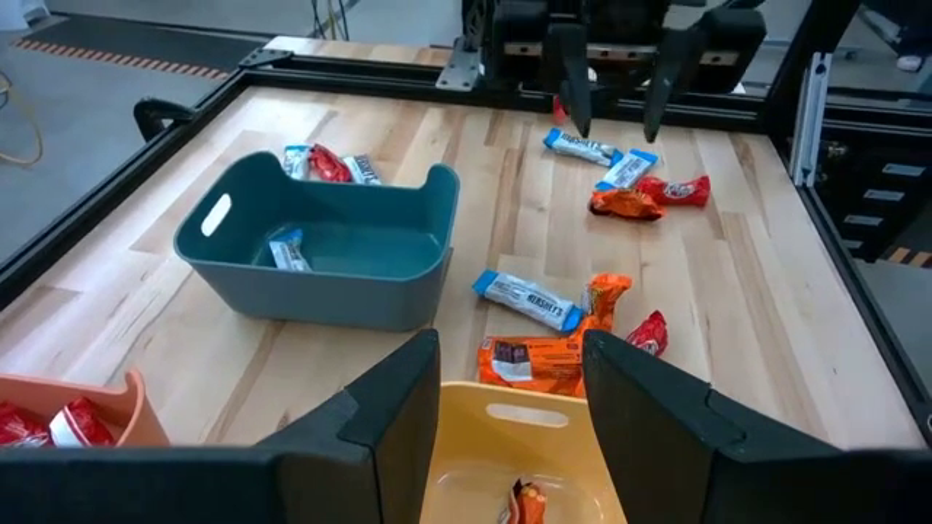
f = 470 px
Along the line the hand is pointing, how far ahead of the fingertips does the red candy seen at (672, 194) lie?
(a) 85.8cm
(b) 39.5cm
Answer: (b)
which way to nudge the arm for the red candy seen at (672, 194), left or right
(a) left
(b) right
Answer: (b)
need to line the fingers up with the teal basket seen at (376, 227), which way, left or right?
(a) left
(b) right
Answer: (a)
How far laterally do the gripper fingers have to travel to be aligned with the yellow basket seen at (516, 434)?
Answer: 1.7cm right
Distance of the yellow basket seen at (516, 434) from the lens?
(a) 28.3cm
(b) 47.3cm
Answer: (a)
Determine, in the wrist camera frame, whether the TCP must shift up or down to point straight at the yellow basket seen at (516, 434).
(a) up
(b) down
Answer: (b)
